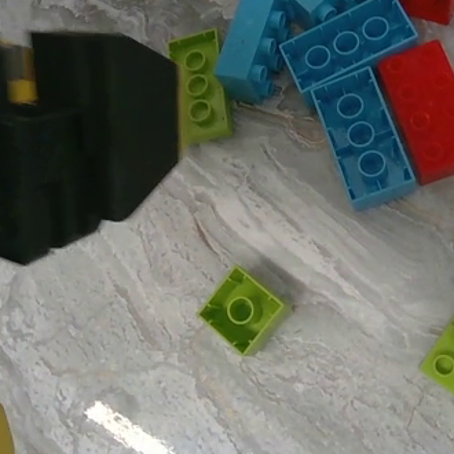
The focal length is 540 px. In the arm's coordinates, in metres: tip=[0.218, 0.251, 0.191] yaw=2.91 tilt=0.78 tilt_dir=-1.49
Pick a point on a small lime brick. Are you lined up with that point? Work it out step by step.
Small lime brick: at (245, 310)
Spot straight below the gripper: (364, 393)
Error right in the picture ≈ -0.054 m
Error up in the picture ≈ 0.041 m
Picture right, in the arm's axes = (cos(yaw), sin(yaw)) = (cos(2.91), sin(2.91)) = (-0.973, 0.230)
Picture up, in the arm's axes = (-sin(yaw), cos(yaw)) = (-0.230, -0.973)
Move = error right × picture right + error up × picture up = -0.054 × (-0.973, 0.230) + 0.041 × (-0.230, -0.973) = (0.043, -0.052) m
Goal = tip + move = (0.218, 0.251) + (0.043, -0.052) = (0.261, 0.199) m
Distance to move = √(0.043² + (-0.052)²) = 0.067 m
Lined up (within 0.02 m)? 0.067 ≥ 0.02, so no
